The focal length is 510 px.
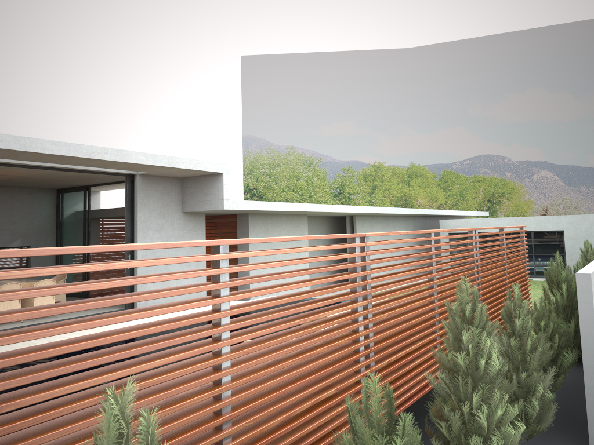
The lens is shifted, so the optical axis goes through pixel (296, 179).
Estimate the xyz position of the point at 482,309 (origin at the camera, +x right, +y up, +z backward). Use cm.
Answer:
(158, -110, -436)

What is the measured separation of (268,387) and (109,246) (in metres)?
1.54

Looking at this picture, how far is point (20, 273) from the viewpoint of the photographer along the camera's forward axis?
6.87 feet

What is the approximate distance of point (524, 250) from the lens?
415 inches

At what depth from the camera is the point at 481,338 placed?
14.1 feet

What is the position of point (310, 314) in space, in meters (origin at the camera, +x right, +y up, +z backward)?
(0.10, -1.03, -3.90)

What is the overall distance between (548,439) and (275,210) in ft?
29.3

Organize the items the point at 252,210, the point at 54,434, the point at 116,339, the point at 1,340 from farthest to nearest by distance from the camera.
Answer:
the point at 252,210 > the point at 116,339 > the point at 54,434 > the point at 1,340

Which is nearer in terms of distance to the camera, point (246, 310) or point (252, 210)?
point (246, 310)

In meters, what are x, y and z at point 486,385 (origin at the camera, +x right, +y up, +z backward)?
(1.61, -1.75, -4.35)

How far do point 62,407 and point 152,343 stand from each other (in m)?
0.53

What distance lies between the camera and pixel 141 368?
2.54m

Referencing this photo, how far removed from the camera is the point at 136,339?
28.9ft

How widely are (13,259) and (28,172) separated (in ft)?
14.4

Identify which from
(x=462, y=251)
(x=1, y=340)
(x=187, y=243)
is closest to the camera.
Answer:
(x=1, y=340)

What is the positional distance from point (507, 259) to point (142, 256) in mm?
8191

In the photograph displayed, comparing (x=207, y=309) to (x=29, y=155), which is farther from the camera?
(x=207, y=309)

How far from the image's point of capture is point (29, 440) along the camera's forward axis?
208cm

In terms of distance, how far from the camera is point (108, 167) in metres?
11.2

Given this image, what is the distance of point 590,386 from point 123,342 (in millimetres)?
6997

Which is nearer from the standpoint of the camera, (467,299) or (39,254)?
(39,254)

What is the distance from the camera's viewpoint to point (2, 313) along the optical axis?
6.88 ft

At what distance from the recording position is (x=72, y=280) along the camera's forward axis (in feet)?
49.5
